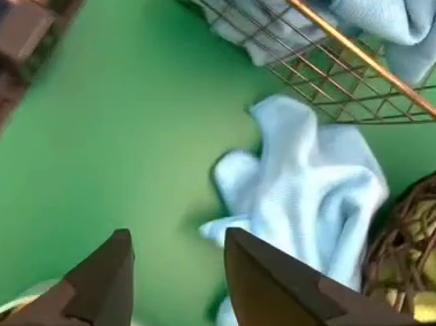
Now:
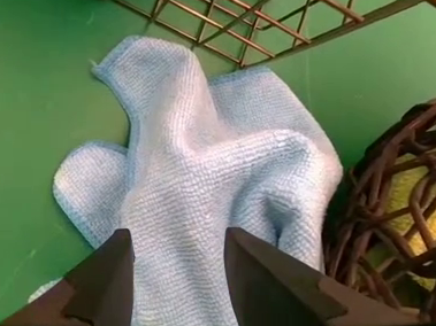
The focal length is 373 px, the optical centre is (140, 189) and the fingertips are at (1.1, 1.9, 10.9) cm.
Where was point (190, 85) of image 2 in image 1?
[308, 130]
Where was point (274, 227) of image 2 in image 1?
[344, 214]
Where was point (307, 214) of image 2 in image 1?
[364, 211]
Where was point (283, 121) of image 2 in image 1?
[358, 160]
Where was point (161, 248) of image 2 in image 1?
[279, 214]
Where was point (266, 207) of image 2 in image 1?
[342, 203]
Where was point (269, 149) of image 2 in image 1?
[349, 175]
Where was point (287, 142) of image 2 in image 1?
[360, 173]
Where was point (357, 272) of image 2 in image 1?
[384, 247]
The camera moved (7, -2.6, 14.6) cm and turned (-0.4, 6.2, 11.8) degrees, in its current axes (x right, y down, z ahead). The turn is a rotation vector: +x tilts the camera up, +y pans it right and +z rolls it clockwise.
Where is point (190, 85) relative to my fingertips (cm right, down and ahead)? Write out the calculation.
Match in image 1: (308, 130)
Lens distortion: small
With the camera's turn undone = (308, 130) rotated by (0.4, -6.2, -11.8) degrees = (247, 102)
Disparity in x = 247 - 190 = 57 px
Pixels from centre = 247 - 140 = 107 px
Depth = (focal length * move right - pixels from centre * move ahead) / disparity = (373 * 7 - 107 * 14.6) / 57 = (2611 - 1562.2) / 57 = 1048.8 / 57 = 18.4 cm
Right of the camera = (x - centre x) * depth / focal length = (190 - 140) * 18.4 / 373 = 2.5 cm
Down from the camera = (y - centre y) * depth / focal length = (85 - 189) * 18.4 / 373 = -5.1 cm
From the fingertips = (right, down, depth) - fingertips = (2.5, -5.1, 18.4) - (1.1, 1.9, 10.9) = (1.4, -7.0, 7.5) cm
Is that point where the fingertips would close? no
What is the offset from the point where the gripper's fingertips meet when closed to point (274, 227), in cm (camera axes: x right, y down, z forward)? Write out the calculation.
Match in image 1: (344, 214)
Lens distortion: small
With the camera's turn undone = (344, 214) rotated by (0.4, -6.2, -11.8) degrees = (295, 174)
Disparity in y = 174 - 227 = -53 px
Pixels from centre = 174 - 189 = -15 px
Depth = (focal length * move down - pixels from centre * move ahead) / disparity = (373 * (-2.6) - (-15) * 14.6) / (-53) = (-969.8 - (-219)) / (-53) = -750.8 / (-53) = 14.2 cm
Right of the camera = (x - centre x) * depth / focal length = (274 - 140) * 14.2 / 373 = 5.1 cm
Down from the camera = (y - centre y) * depth / focal length = (227 - 189) * 14.2 / 373 = 1.4 cm
From the fingertips = (right, down, depth) - fingertips = (5.1, 1.4, 14.2) - (1.1, 1.9, 10.9) = (4.0, -0.5, 3.3) cm
Is that point where the fingertips would close? no
